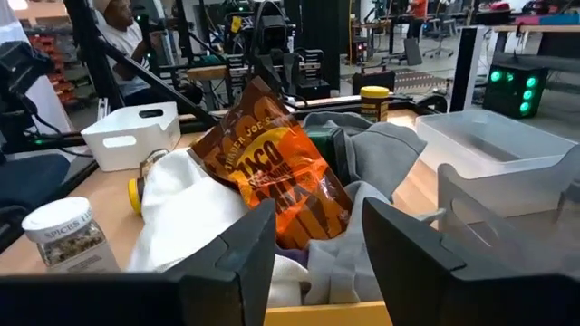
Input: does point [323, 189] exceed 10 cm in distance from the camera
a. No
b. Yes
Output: b
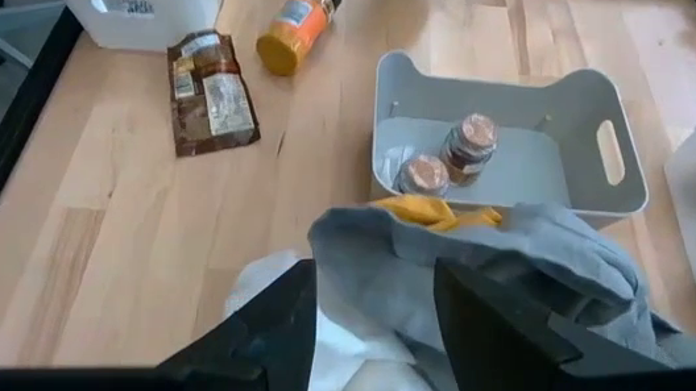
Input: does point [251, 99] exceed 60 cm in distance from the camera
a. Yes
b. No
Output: b
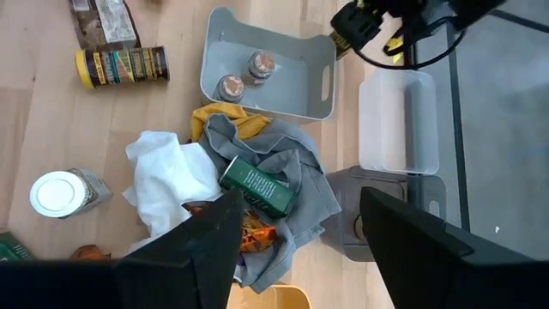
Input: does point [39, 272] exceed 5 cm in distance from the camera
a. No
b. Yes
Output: a
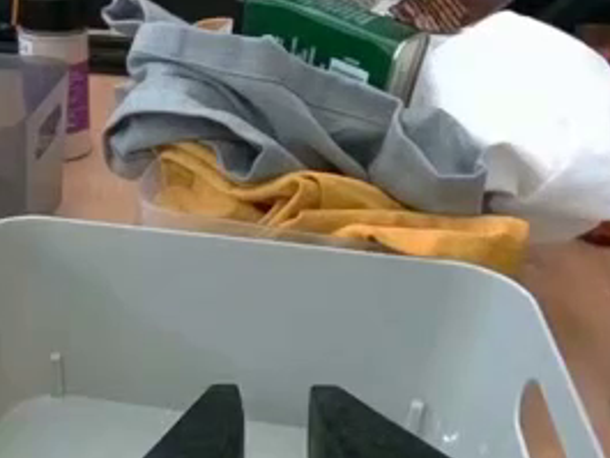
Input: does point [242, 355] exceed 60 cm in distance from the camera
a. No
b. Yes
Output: a
